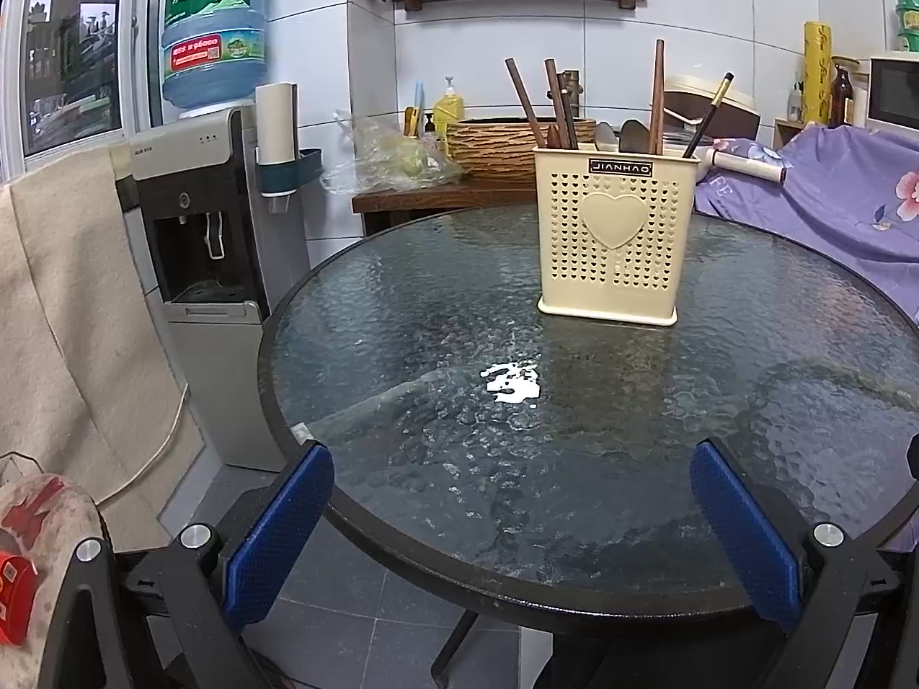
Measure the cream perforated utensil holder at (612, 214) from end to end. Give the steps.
Actual size: about 12.9 cm
Opposite edges: (539, 228), (686, 242)
Apparent size = sqrt((686 - 539)^2 + (242 - 228)^2) = 148 px
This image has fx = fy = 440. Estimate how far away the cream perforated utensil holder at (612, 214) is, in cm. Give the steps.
Distance from the camera = focal length * actual size / apparent size = 440 * 12.9 / 148 = 38.4 cm
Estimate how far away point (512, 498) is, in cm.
23.2
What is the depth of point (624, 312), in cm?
40.5
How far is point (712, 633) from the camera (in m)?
0.157
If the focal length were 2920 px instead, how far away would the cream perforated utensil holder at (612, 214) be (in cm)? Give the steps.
Distance from the camera = focal length * actual size / apparent size = 2920 * 12.9 / 148 = 254.5 cm
